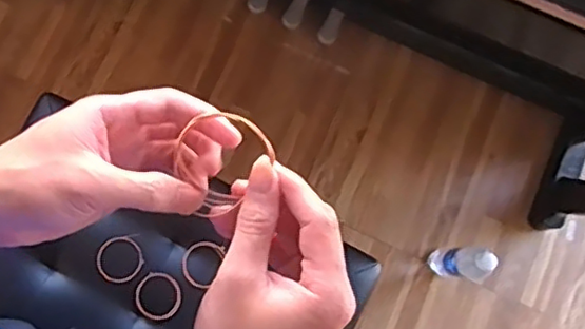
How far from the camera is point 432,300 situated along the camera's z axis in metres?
1.47

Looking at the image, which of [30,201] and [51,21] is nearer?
[30,201]

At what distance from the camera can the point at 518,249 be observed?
151.7 centimetres

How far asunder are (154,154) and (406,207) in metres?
1.17

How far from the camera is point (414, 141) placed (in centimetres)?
153.6

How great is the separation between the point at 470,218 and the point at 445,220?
5.6cm

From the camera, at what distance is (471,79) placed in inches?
61.83

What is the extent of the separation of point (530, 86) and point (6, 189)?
1.41 metres

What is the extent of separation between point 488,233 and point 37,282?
3.355 ft

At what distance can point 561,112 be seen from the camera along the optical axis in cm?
154.6

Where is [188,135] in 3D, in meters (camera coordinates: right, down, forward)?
(-0.060, -0.016, 0.362)

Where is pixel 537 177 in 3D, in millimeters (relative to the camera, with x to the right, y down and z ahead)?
(531, 29, 1552)

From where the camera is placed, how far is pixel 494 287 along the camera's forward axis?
150.5 cm

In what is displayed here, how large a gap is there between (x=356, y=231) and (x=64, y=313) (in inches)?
29.71

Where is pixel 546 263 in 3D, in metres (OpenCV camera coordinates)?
(0.538, 0.213, 1.521)

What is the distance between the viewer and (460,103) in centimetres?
156.6

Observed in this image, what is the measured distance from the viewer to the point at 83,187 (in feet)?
1.03

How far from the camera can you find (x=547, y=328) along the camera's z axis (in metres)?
1.51

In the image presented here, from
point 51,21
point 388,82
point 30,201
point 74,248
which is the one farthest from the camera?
point 388,82

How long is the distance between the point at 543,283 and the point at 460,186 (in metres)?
0.27

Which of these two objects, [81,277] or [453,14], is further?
[453,14]

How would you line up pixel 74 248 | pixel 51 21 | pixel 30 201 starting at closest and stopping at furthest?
pixel 30 201
pixel 74 248
pixel 51 21

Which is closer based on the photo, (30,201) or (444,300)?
(30,201)
